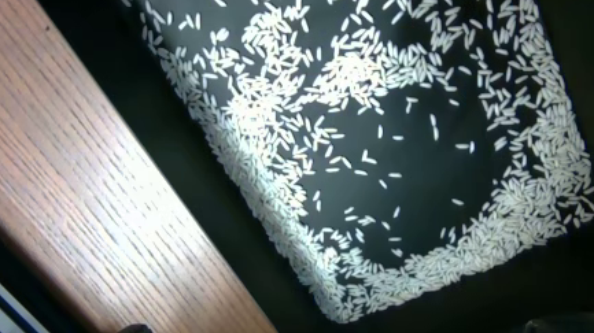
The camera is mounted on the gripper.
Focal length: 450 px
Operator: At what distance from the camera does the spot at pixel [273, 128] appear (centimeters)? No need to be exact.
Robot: approximately 22 cm
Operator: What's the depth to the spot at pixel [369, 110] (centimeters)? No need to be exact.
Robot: approximately 21 cm
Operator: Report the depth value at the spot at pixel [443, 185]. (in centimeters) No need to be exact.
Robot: approximately 22 cm
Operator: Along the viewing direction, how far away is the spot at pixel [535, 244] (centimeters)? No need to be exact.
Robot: approximately 23 cm
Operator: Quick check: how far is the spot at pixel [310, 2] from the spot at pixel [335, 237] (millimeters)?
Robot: approximately 119 mm
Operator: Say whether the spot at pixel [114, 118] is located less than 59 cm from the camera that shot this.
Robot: yes
